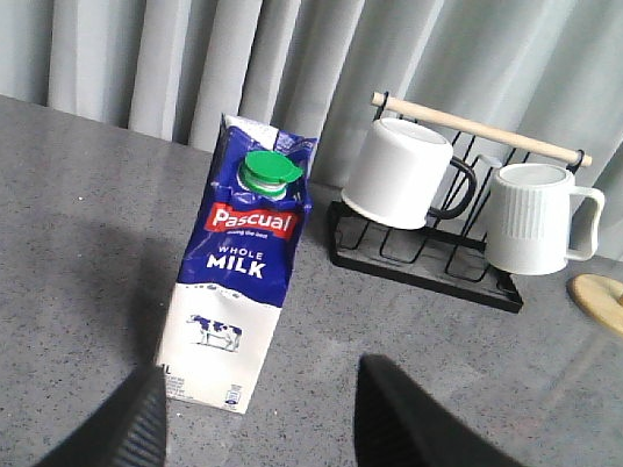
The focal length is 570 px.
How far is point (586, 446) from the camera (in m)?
0.506
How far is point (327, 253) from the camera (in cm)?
65.2
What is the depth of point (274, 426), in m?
0.427
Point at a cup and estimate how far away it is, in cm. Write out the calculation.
Location: (530, 192)
Edge pixels: (541, 274), (547, 164)
Size in pixels = sqrt((547 - 541)**2 + (274 - 164)**2) = 110 px
True size ~ 11.4 cm
Distance from the camera = focal length * true size / size in pixels = 570 * 11.4 / 110 = 59.1 cm
